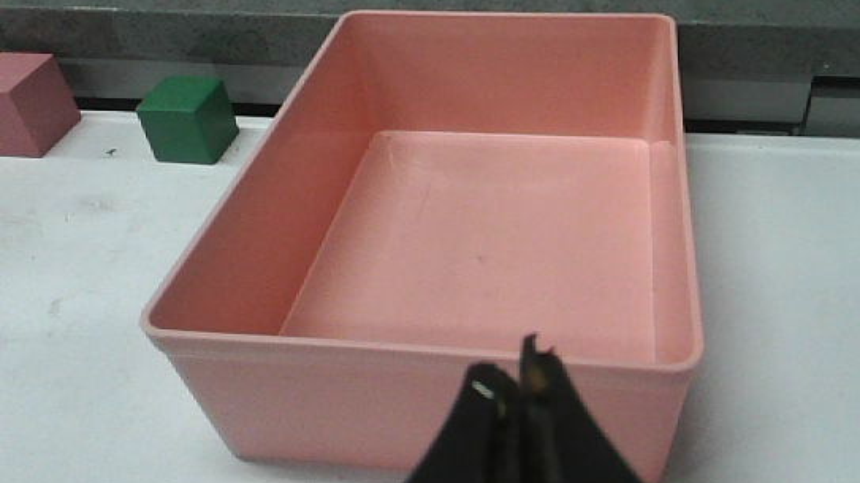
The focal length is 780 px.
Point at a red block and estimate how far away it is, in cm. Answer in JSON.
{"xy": [40, 113], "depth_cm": 62.4}
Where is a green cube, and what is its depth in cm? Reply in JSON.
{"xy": [187, 121], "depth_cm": 58.4}
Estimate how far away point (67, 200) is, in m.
0.583
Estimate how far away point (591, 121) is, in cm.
59.9
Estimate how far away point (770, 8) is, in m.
0.567
